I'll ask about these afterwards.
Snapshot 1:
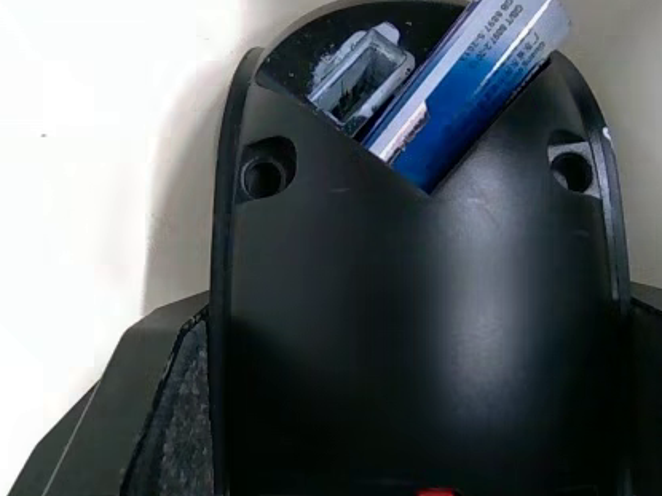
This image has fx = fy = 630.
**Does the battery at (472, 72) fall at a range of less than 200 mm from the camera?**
Yes.

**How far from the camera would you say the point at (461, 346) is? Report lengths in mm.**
78 mm.

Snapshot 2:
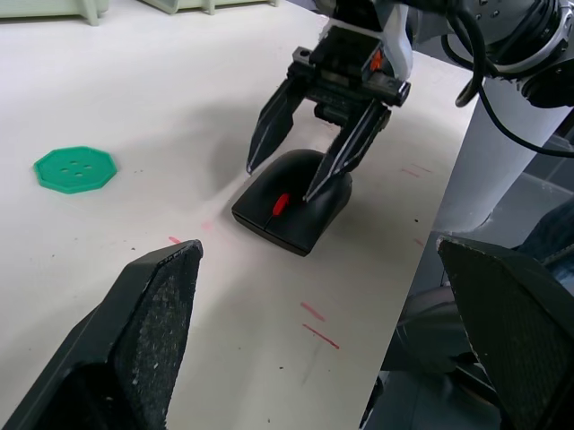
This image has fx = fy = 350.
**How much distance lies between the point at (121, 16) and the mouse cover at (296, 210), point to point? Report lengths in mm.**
443 mm.

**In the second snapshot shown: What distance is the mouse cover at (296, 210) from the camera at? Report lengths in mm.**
229 mm.

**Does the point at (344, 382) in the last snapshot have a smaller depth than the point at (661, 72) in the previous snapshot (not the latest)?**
No.

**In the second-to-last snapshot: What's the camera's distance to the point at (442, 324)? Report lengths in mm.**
79 mm.

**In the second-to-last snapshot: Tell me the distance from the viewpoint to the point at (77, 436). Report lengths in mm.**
62 mm.

